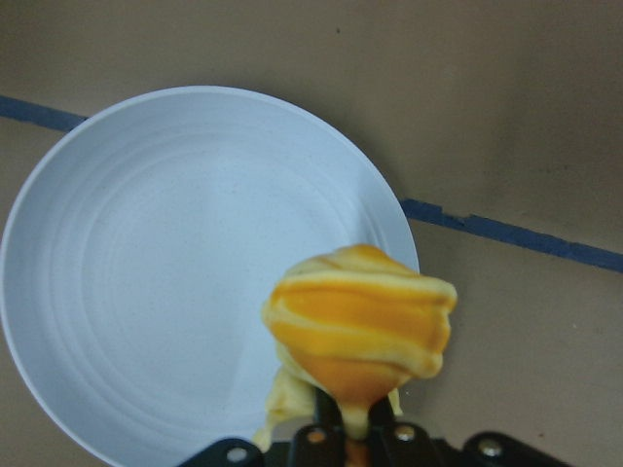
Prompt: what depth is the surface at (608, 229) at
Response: about 9.6 inches

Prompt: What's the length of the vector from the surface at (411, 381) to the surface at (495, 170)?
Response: about 4.8 inches

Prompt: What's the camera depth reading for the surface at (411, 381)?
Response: about 9.8 inches

